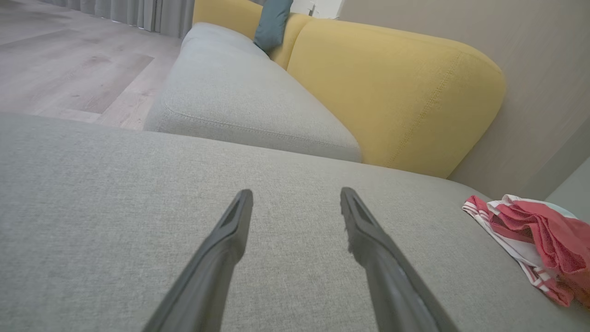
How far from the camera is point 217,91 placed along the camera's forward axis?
0.541 meters

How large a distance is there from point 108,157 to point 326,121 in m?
0.560

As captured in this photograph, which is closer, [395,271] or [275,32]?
[395,271]

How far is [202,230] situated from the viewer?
0.605 feet

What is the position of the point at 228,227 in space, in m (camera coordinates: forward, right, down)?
(0.083, -0.024, 0.019)

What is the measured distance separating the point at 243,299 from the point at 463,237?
0.320 m

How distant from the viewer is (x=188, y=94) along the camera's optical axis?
50.2cm

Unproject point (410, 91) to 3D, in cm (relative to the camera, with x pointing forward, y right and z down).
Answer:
(59.6, 30.9, -22.7)

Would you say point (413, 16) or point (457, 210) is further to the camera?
point (413, 16)

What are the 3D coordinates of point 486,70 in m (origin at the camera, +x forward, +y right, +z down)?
(0.550, 0.486, -0.268)

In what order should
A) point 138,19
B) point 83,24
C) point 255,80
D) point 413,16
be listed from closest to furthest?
point 255,80 → point 413,16 → point 83,24 → point 138,19

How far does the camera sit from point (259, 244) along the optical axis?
19.1 centimetres

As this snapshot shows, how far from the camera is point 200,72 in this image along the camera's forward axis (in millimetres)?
634

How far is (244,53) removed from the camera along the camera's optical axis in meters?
1.138

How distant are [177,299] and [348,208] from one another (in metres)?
0.066

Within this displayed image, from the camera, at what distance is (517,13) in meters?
0.639

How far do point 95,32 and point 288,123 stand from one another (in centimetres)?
252.3

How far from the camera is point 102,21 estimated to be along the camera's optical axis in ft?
7.834

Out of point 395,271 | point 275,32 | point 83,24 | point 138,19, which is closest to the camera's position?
point 395,271

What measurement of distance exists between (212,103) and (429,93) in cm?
52.9

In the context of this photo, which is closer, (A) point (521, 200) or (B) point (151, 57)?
(A) point (521, 200)

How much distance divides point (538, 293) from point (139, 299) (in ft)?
1.431

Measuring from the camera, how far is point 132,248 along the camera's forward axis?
0.154m
